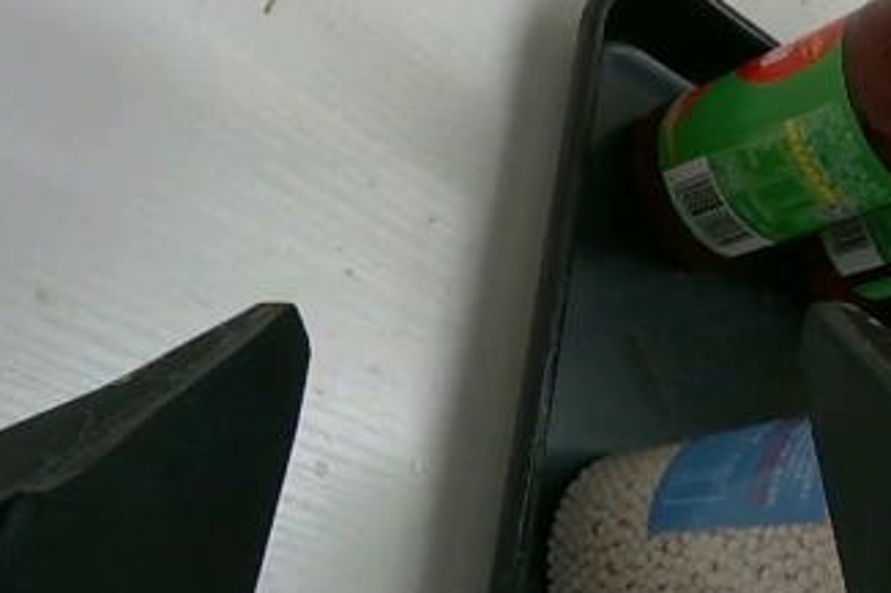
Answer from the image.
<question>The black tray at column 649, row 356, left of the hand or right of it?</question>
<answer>Right, no doubt.</answer>
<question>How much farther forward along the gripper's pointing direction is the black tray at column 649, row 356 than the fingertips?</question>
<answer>Estimated 8.1 cm.</answer>
